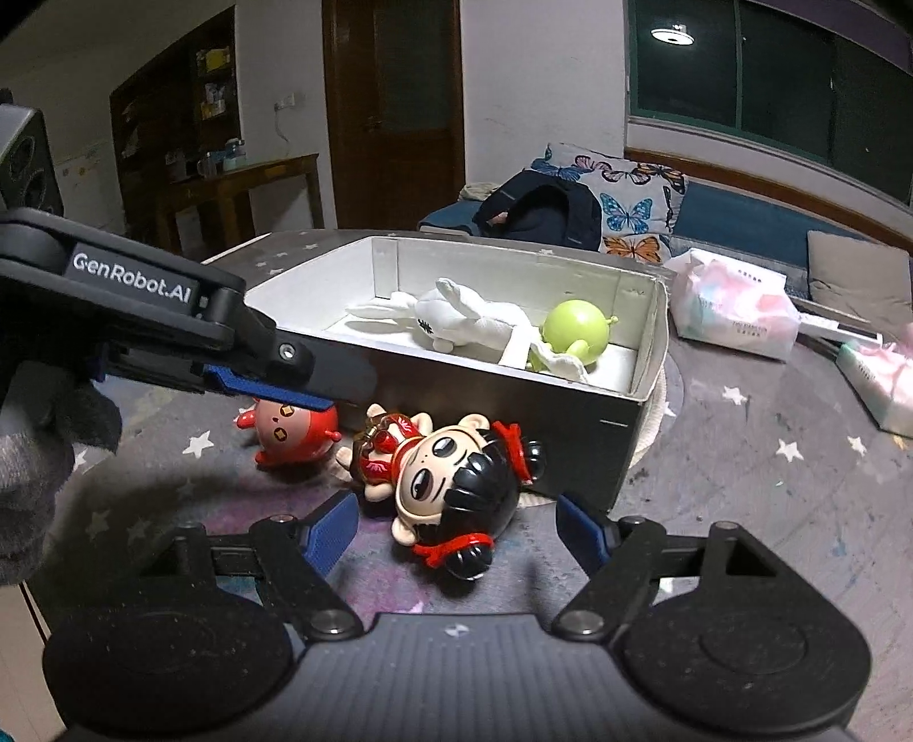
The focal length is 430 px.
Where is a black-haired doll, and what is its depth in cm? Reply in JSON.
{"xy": [455, 480], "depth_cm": 16.6}
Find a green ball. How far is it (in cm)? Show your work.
Pixel: (575, 323)
Edges: (547, 316), (608, 343)
Span in pixels = sqrt((608 - 547)^2 + (343 - 316)^2) = 67 px
True span: about 4.8 cm
Depth = focal length * true span / span in pixels = 430 * 4.8 / 67 = 30.8 cm
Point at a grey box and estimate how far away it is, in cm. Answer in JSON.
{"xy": [451, 392], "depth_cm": 20.5}
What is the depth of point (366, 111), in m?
2.144
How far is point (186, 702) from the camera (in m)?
0.033
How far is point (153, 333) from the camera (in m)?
0.089
